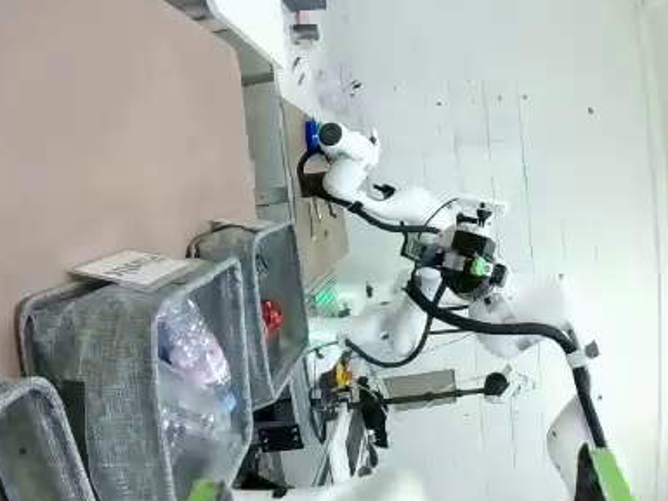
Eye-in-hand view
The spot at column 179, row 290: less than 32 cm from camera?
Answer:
Nope.
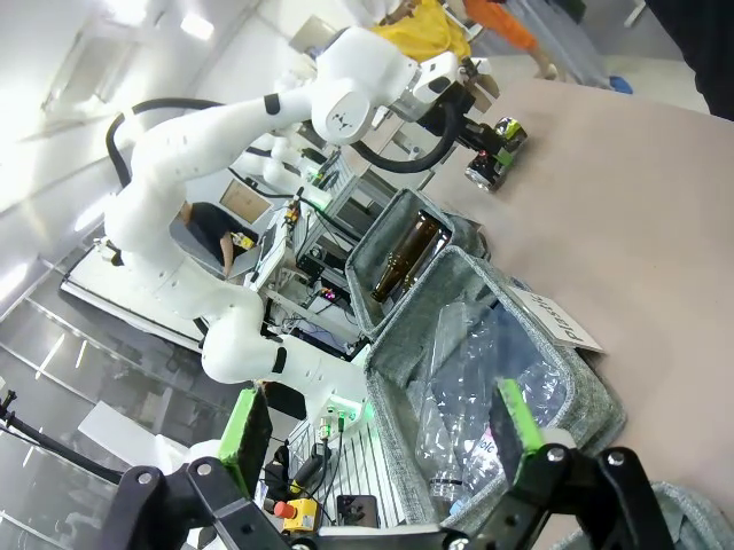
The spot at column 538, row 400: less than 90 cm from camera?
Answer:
Yep.
